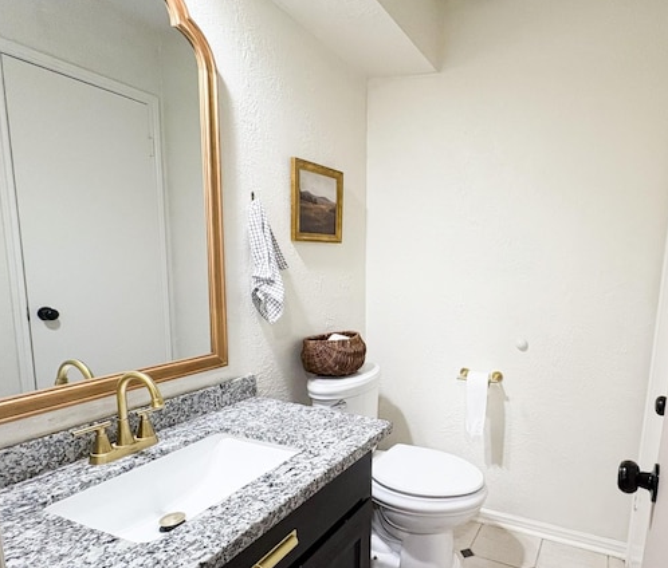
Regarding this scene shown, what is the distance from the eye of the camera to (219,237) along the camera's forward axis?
1427 millimetres

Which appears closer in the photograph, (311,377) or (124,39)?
(124,39)

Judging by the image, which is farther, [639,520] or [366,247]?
[366,247]

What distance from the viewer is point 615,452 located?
1.84m

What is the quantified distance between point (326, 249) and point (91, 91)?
1062mm

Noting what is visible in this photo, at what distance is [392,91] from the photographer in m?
2.17

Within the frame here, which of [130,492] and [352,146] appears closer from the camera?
[130,492]

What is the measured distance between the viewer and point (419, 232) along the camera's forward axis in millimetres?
2170

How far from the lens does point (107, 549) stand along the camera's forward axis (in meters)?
0.75

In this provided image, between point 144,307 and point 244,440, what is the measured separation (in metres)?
0.46

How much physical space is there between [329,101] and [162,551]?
172cm

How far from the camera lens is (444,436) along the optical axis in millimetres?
2200

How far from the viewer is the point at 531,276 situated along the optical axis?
6.38ft

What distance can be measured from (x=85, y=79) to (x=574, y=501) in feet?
7.85

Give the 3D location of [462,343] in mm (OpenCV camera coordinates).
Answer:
(625, 291, 2116)

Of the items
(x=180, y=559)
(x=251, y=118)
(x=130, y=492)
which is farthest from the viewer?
(x=251, y=118)

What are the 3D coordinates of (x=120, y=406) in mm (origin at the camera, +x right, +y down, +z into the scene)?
(-507, 294, 1079)

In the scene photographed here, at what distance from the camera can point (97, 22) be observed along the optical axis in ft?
3.74

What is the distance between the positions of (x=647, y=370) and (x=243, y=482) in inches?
65.1

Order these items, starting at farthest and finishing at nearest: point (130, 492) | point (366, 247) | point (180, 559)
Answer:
point (366, 247) > point (130, 492) > point (180, 559)

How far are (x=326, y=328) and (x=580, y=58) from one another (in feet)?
5.07

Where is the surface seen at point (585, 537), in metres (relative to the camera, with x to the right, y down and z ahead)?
(1.15, 1.16, 1.92)

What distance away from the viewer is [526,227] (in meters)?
1.94
